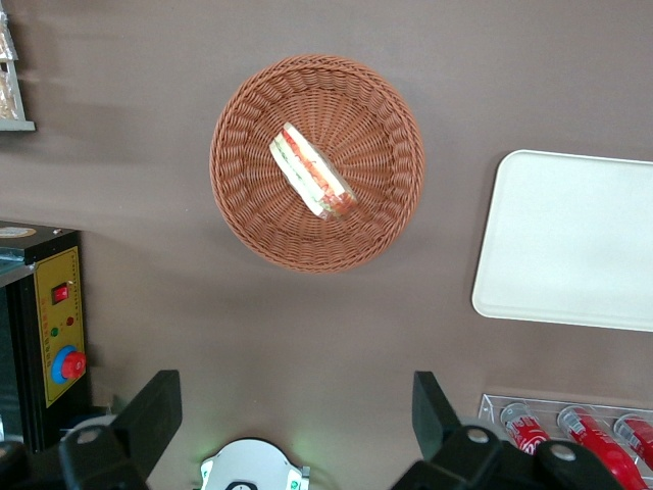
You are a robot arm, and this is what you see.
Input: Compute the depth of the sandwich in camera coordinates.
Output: Roughly 49.5 centimetres.
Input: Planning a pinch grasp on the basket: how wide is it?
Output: Roughly 29.1 centimetres.
